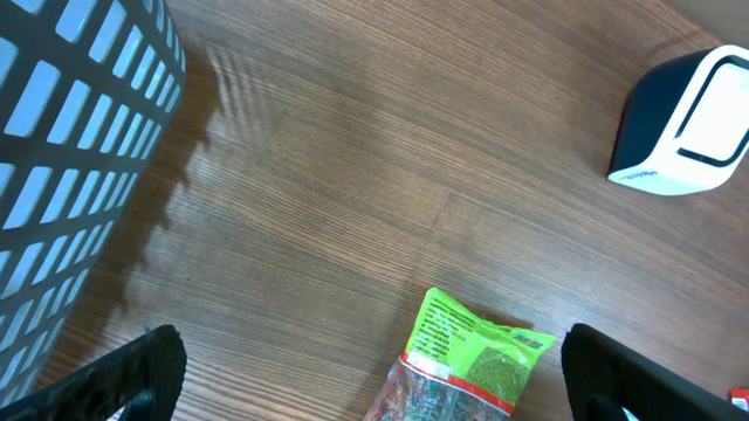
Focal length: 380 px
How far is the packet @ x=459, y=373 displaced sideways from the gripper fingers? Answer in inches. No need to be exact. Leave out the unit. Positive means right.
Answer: +3
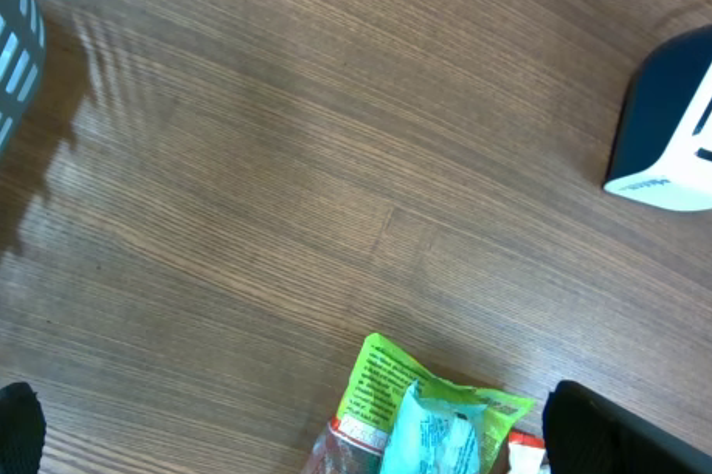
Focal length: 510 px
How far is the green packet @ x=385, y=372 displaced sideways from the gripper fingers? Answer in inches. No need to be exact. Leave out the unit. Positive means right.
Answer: +2
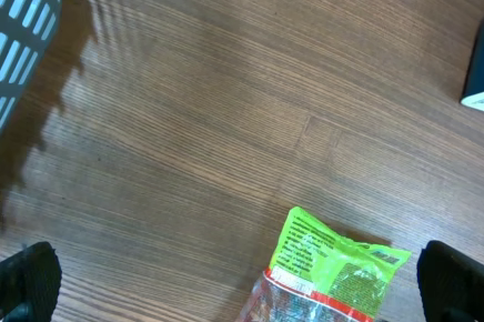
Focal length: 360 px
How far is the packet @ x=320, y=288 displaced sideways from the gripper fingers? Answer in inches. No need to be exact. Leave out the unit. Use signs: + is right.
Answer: +3
